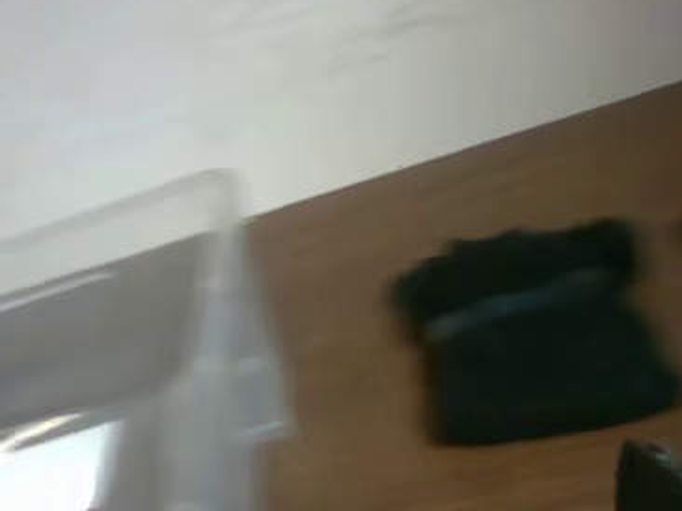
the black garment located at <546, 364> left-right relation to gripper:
right
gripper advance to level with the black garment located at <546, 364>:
17.0 centimetres
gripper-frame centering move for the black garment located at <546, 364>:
right by 12.7 centimetres; down by 9.2 centimetres
